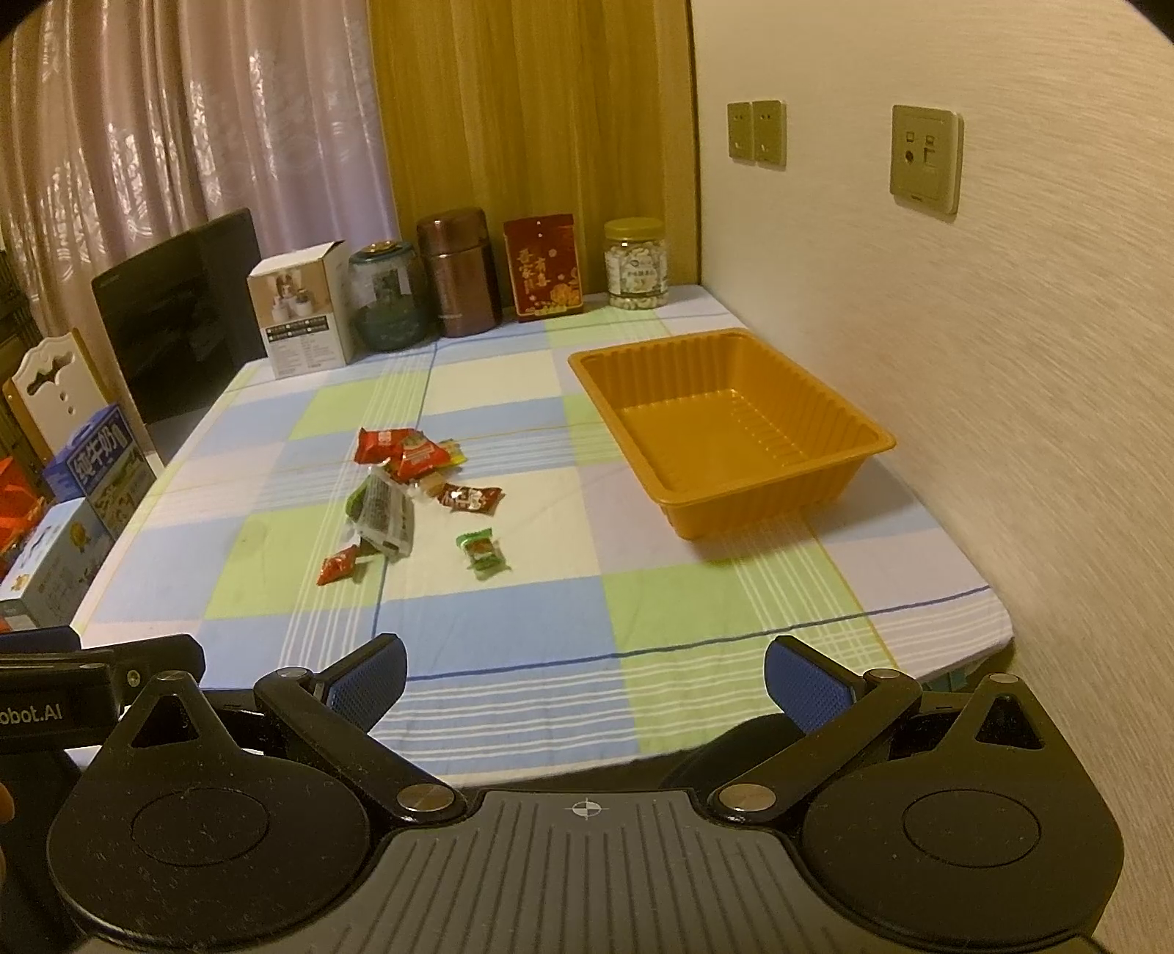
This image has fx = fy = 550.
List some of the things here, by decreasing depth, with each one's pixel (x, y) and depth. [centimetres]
black monitor: [180, 322], 85.3 cm
glass jar: [636, 249], 77.4 cm
glass jar: [390, 310], 77.0 cm
brown metal canister: [454, 247], 73.8 cm
white cardboard box: [299, 299], 70.7 cm
red wrapped candy: [374, 447], 54.6 cm
orange plastic basket: [720, 429], 54.4 cm
red wrapped candy: [414, 456], 51.1 cm
brown wrapped candy: [432, 484], 50.0 cm
brown wrapped candy: [458, 498], 47.5 cm
clear plastic snack packet: [385, 519], 43.8 cm
green wrapped candy: [486, 559], 42.2 cm
red wrapped candy: [342, 564], 42.0 cm

